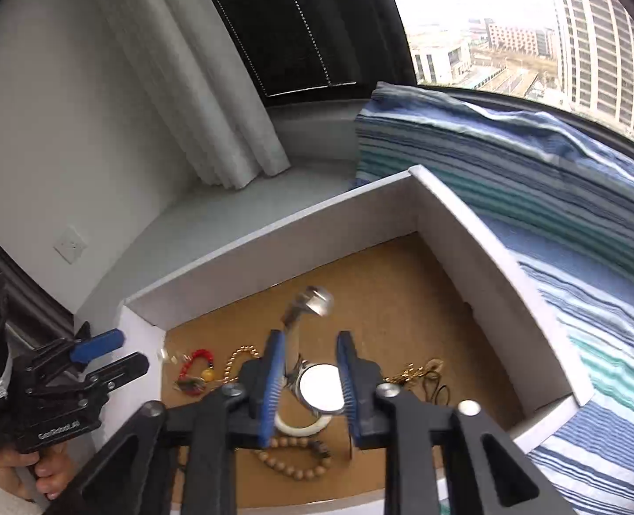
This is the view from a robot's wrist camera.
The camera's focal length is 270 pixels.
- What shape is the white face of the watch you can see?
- Round
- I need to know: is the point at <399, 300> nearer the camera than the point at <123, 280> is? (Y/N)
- Y
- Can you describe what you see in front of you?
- I see my gripper over a shallow cardboard box with a watch and assorted bracelets in it, next to striped blue fabric, a grey curtain and a window overlooking city buildings, with another gripper held by a hand at the left.
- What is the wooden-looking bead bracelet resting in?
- A shallow cardboard box
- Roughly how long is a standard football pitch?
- About 100 to 110 metres
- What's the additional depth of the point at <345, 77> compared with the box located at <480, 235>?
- 28.1 cm
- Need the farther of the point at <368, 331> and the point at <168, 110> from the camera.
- the point at <168, 110>
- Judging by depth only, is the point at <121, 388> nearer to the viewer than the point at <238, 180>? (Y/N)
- Y
